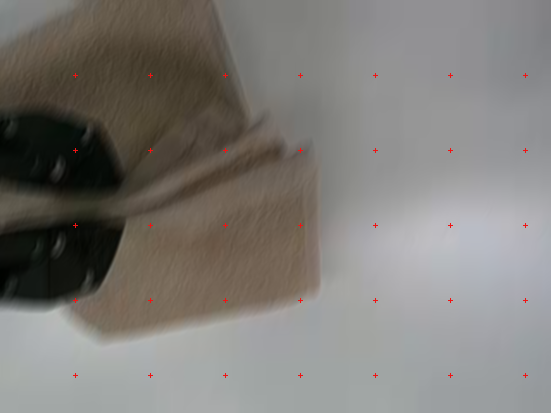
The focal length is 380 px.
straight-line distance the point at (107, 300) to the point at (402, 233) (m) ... 0.233
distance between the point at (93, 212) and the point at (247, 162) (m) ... 0.084
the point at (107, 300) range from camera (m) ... 0.255
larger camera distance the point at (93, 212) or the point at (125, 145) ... point at (125, 145)
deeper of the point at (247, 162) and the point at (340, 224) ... point at (340, 224)
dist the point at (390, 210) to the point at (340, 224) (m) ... 0.041
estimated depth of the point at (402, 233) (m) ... 0.314
